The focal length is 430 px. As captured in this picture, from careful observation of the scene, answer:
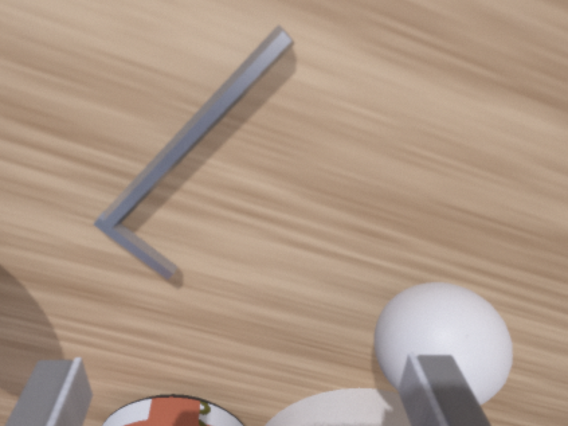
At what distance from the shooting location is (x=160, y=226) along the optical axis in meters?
0.131

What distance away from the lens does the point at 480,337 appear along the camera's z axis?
121mm

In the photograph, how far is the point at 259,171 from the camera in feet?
0.415

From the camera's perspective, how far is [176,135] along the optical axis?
0.379 feet

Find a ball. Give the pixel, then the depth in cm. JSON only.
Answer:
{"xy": [445, 332], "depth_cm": 12.2}

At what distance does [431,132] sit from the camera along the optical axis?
0.127 m

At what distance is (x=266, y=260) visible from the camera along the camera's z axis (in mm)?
141

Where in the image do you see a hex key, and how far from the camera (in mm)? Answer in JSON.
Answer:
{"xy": [184, 145], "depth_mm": 115}

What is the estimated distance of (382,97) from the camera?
12.1 cm

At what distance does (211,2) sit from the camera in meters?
0.105
